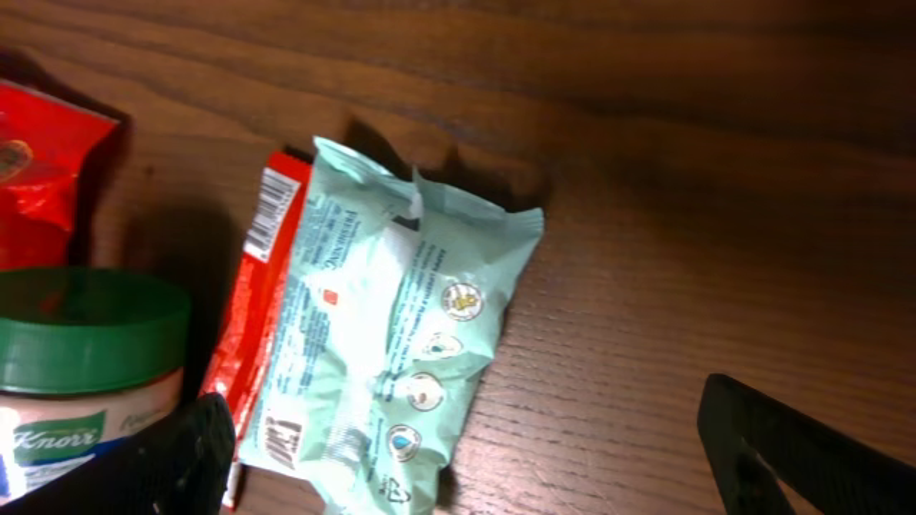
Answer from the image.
Input: After trading the spots of the green pack and the green-lidded jar, which way would the green-lidded jar have moved in the picture, left or right?
Options: right | left
Output: right
Input: If a wiper moved rightward across the whole photo, which would it pass later, the red snack packet located at (52, 130) or the green pack?
Options: the green pack | the red snack packet
Output: the green pack
